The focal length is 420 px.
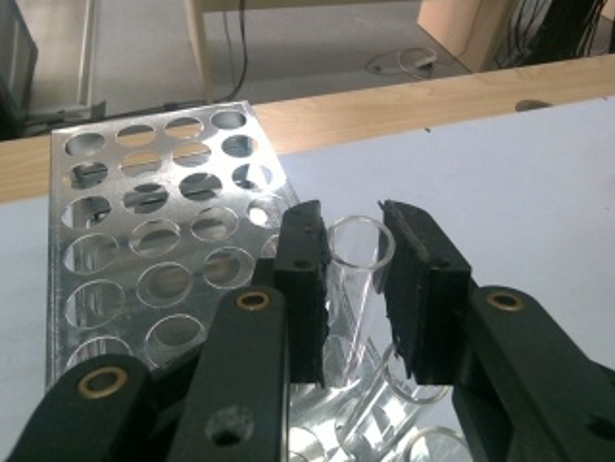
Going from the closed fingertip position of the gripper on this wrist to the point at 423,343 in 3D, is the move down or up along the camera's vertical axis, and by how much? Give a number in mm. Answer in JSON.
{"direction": "down", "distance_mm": 20}

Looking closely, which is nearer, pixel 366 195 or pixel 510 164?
pixel 366 195

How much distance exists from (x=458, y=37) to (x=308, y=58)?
0.673 m

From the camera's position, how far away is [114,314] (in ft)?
0.468

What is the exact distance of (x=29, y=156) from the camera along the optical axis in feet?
1.106

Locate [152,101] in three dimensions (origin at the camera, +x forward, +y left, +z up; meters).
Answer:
(1.573, 0.583, 0.490)

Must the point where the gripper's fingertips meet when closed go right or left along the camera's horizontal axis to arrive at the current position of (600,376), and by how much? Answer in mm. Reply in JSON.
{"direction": "right", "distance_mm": 29}

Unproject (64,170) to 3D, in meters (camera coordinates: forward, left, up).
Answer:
(0.189, 0.111, 0.028)

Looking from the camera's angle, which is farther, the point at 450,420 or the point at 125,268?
the point at 450,420

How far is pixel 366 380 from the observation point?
117 mm

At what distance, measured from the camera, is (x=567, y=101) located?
0.431 m

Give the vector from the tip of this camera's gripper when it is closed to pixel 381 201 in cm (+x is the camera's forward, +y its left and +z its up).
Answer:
(17.8, -4.1, 2.3)

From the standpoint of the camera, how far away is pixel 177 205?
0.177 m

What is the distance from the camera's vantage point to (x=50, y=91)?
1.575 m

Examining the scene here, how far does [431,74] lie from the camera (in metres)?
1.805

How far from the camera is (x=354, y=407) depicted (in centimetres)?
10.9

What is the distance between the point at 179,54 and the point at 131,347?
6.351 ft

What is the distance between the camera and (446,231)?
0.897 feet

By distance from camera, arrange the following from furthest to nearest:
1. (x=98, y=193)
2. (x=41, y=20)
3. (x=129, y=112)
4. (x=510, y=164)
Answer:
(x=41, y=20), (x=129, y=112), (x=510, y=164), (x=98, y=193)

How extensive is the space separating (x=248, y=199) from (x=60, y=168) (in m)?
0.089

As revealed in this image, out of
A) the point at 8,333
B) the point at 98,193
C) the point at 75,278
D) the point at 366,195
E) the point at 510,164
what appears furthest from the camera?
the point at 510,164

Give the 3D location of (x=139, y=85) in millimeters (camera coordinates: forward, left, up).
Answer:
(1637, 660, 570)

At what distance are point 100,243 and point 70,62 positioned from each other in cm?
194.6

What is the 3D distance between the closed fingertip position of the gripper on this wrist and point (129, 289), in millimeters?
85

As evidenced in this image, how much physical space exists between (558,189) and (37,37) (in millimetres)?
2249

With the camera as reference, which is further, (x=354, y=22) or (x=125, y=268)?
(x=354, y=22)

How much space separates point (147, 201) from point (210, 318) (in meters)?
0.065
